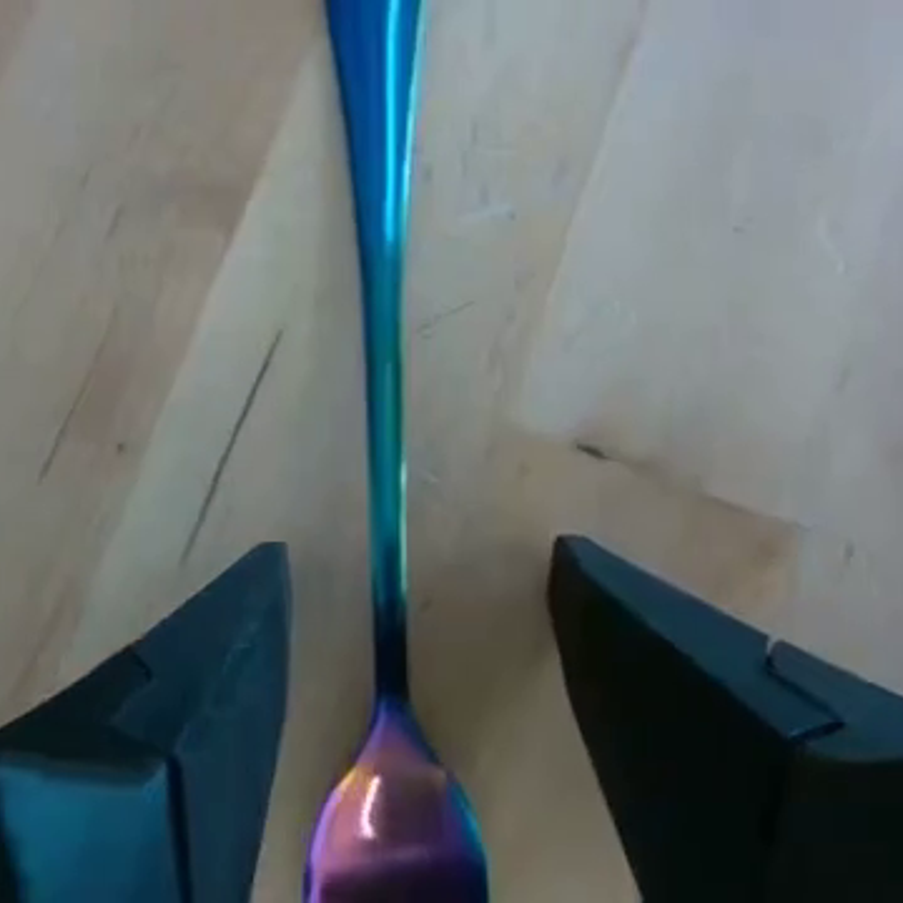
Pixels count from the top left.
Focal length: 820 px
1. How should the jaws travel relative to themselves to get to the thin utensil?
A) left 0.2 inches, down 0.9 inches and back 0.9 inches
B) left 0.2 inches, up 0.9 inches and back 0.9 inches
A
